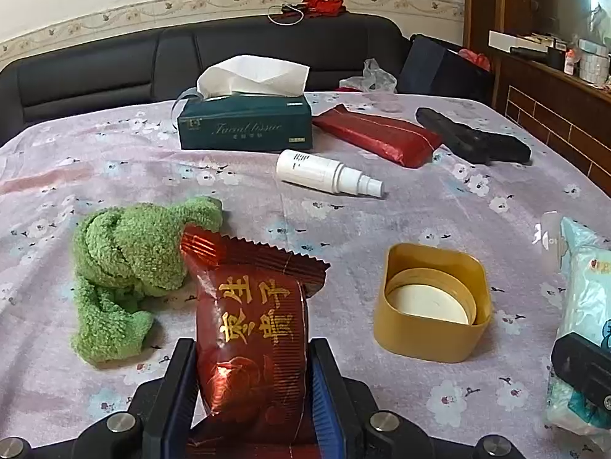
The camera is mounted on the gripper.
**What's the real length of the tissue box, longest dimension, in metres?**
Approximately 0.143 m.

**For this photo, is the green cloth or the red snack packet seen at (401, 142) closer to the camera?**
The green cloth.

